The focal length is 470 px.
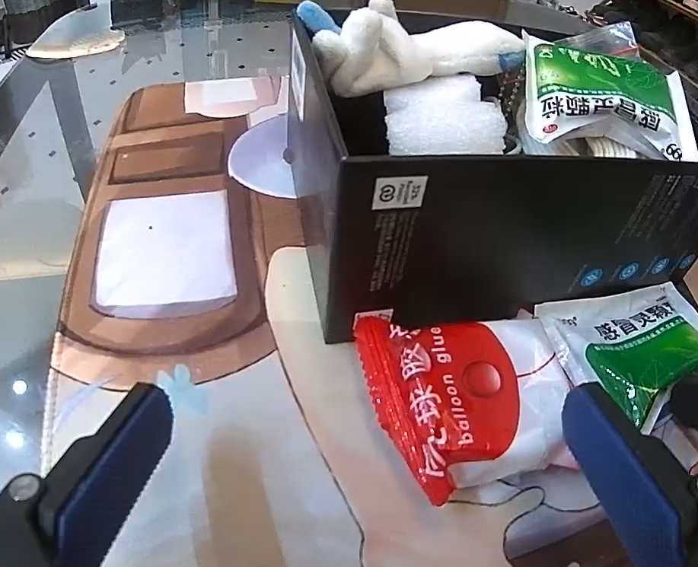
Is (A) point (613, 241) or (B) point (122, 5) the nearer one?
(A) point (613, 241)

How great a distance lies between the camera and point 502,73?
181mm

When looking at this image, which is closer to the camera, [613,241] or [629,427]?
[629,427]

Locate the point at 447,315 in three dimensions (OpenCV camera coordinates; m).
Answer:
(0.034, 0.011, 0.159)

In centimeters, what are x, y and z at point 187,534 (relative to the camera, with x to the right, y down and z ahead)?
(-4.5, 7.0, 11.2)

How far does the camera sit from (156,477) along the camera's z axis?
0.397 feet

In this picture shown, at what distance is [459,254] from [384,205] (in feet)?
0.110

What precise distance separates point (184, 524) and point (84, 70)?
0.337 metres

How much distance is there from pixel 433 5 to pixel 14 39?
1.853 meters

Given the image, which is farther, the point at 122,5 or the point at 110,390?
the point at 122,5

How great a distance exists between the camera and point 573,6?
1.802 m

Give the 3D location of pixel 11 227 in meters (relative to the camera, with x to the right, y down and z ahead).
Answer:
(-0.164, -0.023, 0.183)

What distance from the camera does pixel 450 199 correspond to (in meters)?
0.116

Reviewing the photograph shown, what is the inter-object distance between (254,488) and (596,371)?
0.371ft

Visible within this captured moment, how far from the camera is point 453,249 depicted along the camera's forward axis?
13.2 cm

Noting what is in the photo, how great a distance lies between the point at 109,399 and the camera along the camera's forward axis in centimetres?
13.5

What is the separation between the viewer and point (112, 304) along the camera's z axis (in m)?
0.158

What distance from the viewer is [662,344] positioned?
0.143 metres

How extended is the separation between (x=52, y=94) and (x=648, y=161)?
35.7 centimetres

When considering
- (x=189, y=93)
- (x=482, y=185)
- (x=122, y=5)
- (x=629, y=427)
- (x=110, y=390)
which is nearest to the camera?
(x=629, y=427)

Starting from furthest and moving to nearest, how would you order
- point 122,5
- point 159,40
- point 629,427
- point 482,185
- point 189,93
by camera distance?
point 122,5, point 159,40, point 189,93, point 482,185, point 629,427

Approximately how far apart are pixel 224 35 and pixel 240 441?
0.341m

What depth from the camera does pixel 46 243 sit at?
0.177 meters
